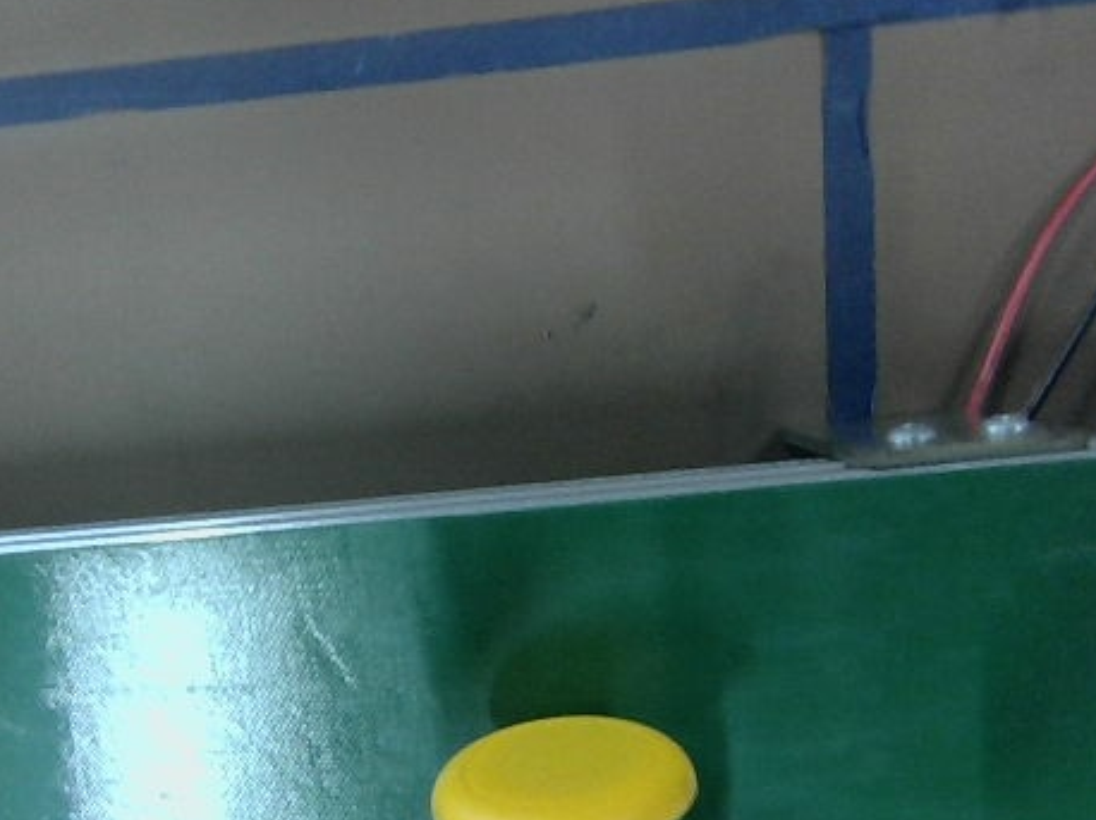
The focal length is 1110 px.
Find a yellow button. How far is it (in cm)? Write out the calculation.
Location: (561, 790)
Endpoints: (434, 792), (695, 792)
Span in the image = 695 - 434 = 261 px
True span ≈ 4.1 cm
Distance = focal length · true span / span in the image = 1110 · 4.1 / 261 = 17.4 cm
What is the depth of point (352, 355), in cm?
24.9
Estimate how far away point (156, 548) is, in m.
0.19
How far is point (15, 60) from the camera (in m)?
0.25
